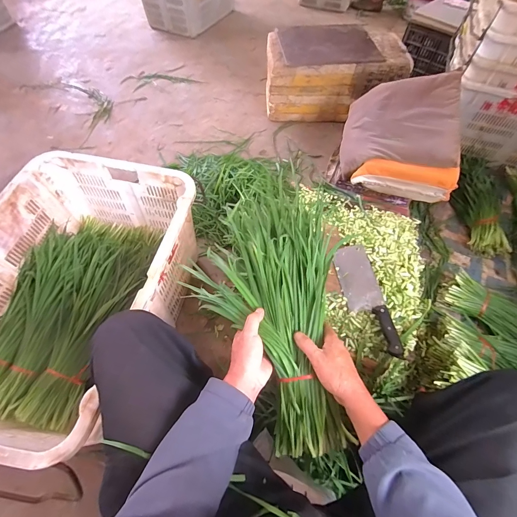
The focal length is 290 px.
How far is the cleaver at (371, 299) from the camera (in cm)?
69.6
